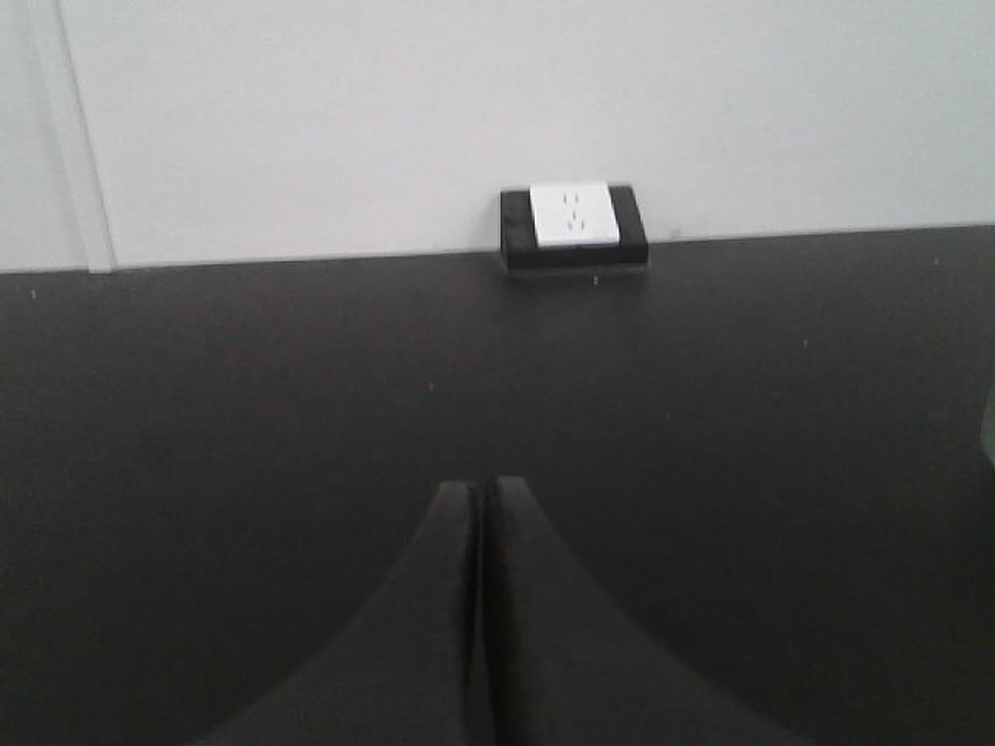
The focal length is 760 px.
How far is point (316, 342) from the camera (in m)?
0.614
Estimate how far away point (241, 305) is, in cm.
69.9
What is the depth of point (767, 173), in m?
0.872
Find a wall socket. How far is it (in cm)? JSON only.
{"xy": [571, 213], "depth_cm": 81.9}
